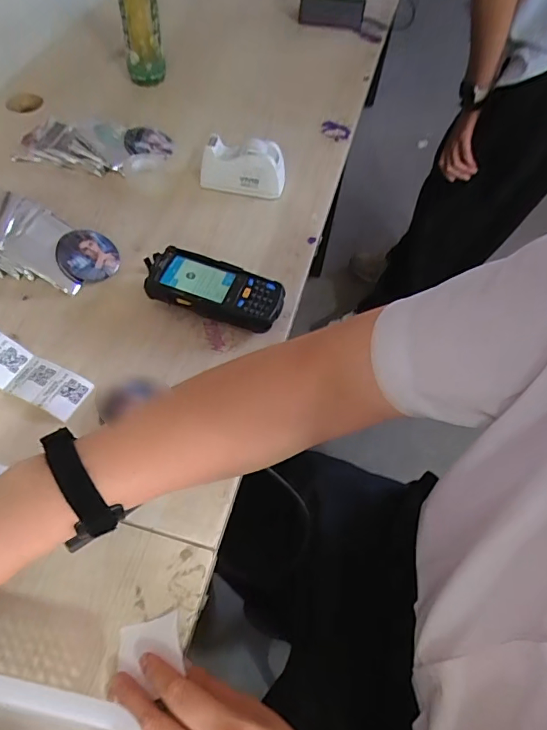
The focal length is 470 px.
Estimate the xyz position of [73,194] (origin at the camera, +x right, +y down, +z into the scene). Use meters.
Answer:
(-0.278, -0.233, 0.662)

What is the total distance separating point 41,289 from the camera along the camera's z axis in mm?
565

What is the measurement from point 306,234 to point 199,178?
18.0cm

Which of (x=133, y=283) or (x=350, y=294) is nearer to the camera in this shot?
(x=133, y=283)

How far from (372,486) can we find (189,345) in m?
0.301

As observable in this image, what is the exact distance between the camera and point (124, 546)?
39.5 centimetres

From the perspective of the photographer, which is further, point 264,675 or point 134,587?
point 264,675

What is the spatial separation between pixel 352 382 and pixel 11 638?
336 millimetres

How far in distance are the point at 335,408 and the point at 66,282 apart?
1.268 ft

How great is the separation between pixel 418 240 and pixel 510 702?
110.3 centimetres

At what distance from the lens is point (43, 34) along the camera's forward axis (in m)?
1.128

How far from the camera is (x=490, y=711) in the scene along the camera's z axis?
0.328 meters

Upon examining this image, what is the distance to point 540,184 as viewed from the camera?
1132 mm

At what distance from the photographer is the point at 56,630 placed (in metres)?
0.352

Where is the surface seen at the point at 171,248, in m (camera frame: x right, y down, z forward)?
(-0.120, -0.134, 0.563)

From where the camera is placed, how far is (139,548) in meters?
0.396

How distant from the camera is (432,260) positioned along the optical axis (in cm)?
127.9

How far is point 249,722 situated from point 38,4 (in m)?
1.428

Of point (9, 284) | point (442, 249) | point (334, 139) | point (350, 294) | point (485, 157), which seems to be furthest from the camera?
point (350, 294)

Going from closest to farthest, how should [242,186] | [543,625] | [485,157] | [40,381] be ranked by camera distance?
[543,625] → [40,381] → [242,186] → [485,157]

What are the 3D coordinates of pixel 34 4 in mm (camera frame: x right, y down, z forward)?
(-541, -805, 1121)

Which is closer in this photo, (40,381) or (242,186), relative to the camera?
(40,381)

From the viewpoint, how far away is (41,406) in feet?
1.522
